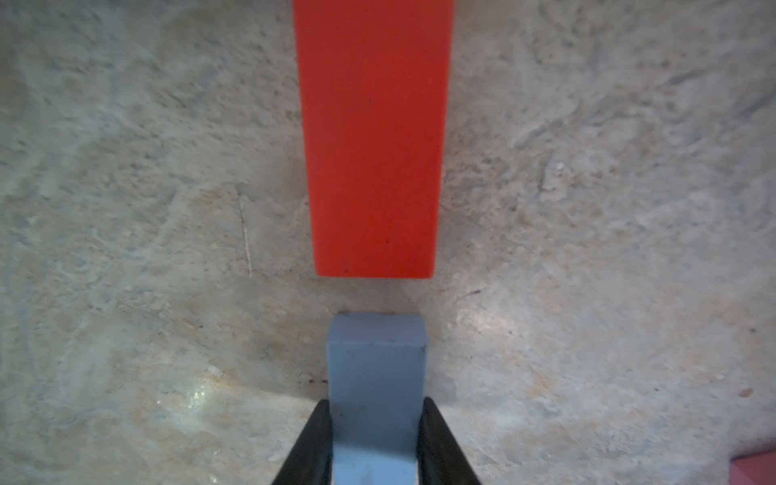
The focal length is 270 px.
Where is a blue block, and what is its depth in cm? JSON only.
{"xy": [376, 347], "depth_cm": 7.5}
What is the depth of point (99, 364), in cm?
9.8
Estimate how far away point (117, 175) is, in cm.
7.3
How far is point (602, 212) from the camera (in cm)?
7.0
